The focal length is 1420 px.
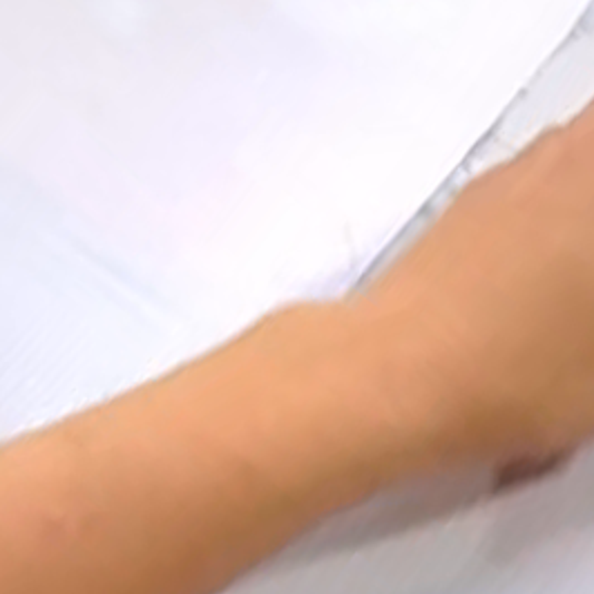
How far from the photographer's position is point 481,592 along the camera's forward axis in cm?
33.1

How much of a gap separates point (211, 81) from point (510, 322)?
0.17 metres

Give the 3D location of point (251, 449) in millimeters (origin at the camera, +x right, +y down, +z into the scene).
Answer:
(-9, 31, 289)

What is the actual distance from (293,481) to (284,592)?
0.05 m

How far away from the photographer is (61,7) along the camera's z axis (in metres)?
0.47

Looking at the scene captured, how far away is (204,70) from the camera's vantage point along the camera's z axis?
0.45m

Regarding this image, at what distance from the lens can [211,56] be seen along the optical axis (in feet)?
1.47

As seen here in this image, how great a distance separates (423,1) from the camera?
1.490 ft

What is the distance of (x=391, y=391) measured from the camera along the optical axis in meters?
0.30

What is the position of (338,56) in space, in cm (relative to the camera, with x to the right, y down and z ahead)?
(1.3, -7.4, 44.2)

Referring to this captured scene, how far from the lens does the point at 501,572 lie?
1.097ft

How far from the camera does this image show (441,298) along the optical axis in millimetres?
304

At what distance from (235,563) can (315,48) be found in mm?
197

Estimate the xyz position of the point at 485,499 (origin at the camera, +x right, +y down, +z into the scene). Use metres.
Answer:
(0.046, 0.050, 0.344)

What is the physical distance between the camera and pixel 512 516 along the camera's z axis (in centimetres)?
34.2
